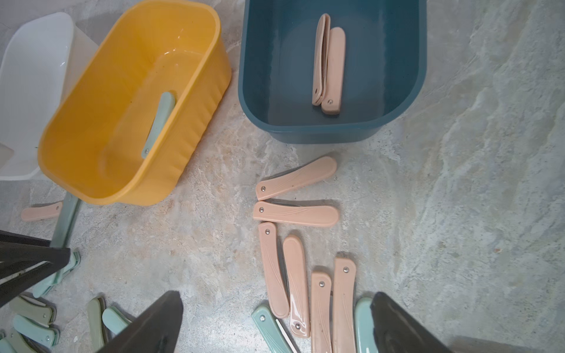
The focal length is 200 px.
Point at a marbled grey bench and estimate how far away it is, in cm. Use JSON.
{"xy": [458, 214], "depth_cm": 19.7}
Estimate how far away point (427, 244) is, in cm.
20.1
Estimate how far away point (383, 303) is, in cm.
8.4
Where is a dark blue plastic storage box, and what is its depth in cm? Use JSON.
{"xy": [410, 76], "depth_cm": 17.4}
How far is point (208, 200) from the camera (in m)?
0.274
